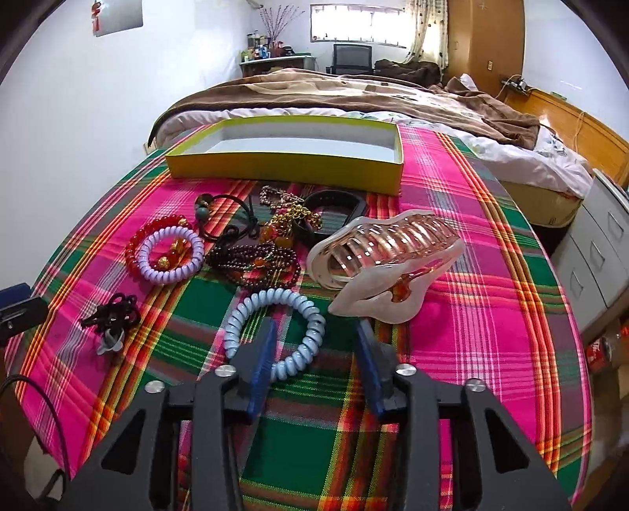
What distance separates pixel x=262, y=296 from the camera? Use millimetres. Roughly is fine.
138
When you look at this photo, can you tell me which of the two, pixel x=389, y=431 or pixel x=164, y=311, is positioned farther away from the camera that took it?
pixel x=164, y=311
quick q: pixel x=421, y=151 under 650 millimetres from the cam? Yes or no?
Yes.
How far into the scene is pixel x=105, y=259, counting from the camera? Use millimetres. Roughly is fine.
173
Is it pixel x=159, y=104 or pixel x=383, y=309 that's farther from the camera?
pixel x=159, y=104
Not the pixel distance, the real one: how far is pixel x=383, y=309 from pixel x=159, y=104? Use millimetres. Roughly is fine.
1909
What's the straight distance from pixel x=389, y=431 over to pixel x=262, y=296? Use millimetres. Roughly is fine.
101
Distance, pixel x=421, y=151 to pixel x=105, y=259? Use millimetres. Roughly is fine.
418
